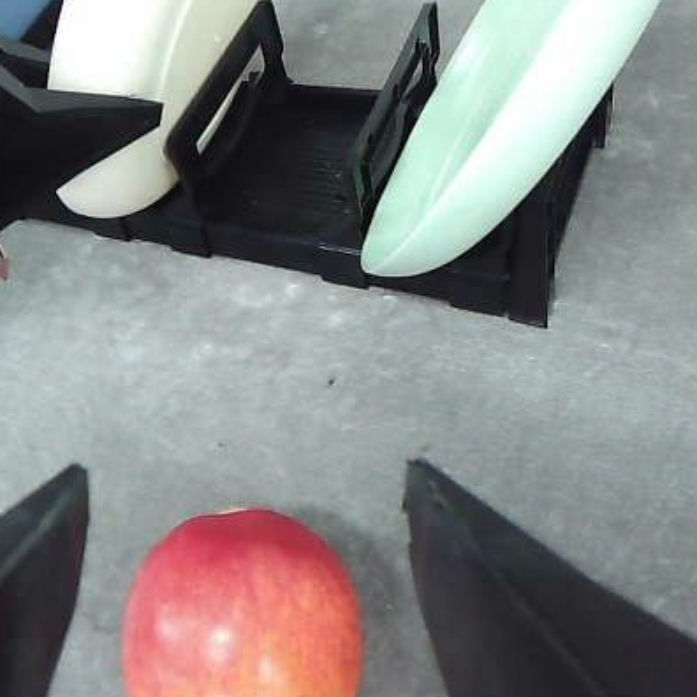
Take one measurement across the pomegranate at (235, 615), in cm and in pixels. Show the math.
Actual size ≈ 7.6 cm
Opposite edges: (124, 615), (361, 615)
Size in the image = 361 - 124 = 237 px
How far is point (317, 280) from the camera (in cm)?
38.4
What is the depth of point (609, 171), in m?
0.37
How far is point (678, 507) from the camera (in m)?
0.28
